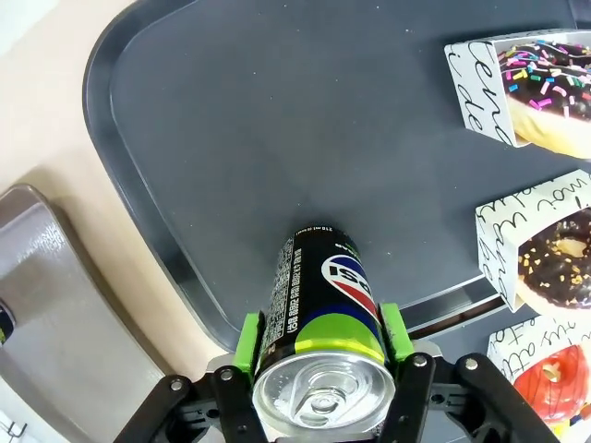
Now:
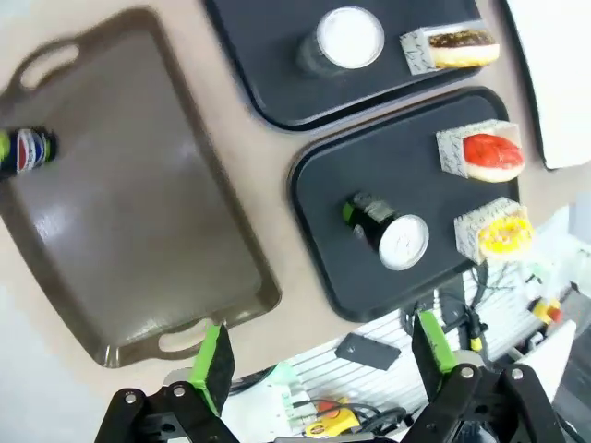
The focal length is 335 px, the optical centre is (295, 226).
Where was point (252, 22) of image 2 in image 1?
[196, 205]
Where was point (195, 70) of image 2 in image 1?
[128, 271]
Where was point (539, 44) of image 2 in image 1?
out of view
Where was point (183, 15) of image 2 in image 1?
[91, 186]
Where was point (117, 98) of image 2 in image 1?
[50, 289]
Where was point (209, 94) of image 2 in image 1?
[153, 303]
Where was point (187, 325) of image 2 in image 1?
out of view
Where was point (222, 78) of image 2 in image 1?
[166, 286]
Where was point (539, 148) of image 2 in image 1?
out of view
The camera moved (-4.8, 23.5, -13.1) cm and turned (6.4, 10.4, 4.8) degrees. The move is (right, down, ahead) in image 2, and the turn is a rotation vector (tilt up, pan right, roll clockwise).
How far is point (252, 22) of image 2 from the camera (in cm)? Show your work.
In image 1: (196, 205)
Lens distortion: too large to triangulate
Depth by eye: about 31.4 cm
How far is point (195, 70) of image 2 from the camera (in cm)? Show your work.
In image 1: (128, 271)
Lens distortion: too large to triangulate
Depth by eye: about 32.2 cm
